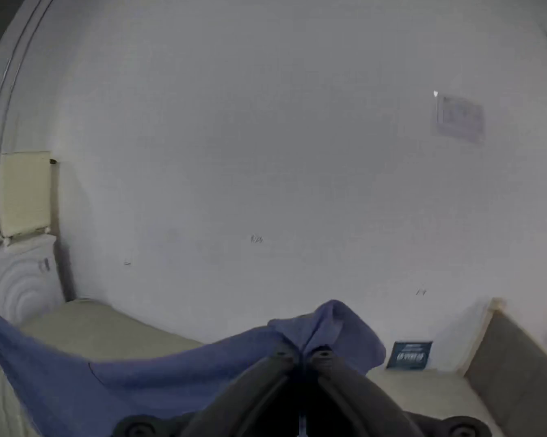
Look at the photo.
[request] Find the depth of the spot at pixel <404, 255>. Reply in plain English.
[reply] Seen from the camera, the spot at pixel <404, 255> lies at a depth of 68.4 centimetres.
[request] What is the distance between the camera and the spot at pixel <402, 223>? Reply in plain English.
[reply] Looking through the camera, the spot at pixel <402, 223> is about 67.6 centimetres away.
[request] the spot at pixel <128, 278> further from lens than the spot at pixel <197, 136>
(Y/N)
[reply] Y
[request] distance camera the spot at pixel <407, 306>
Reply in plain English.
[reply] In camera coordinates, the spot at pixel <407, 306> has a depth of 69.5 centimetres.
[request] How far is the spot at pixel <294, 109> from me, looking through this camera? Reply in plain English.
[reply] Seen from the camera, the spot at pixel <294, 109> lies at a depth of 71.1 centimetres.
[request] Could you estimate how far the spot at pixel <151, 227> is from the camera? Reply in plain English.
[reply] The picture puts the spot at pixel <151, 227> at a depth of 88.3 centimetres.
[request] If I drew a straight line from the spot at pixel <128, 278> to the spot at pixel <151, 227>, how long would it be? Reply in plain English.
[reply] As the crow flies, the spot at pixel <128, 278> to the spot at pixel <151, 227> is 32.0 centimetres.
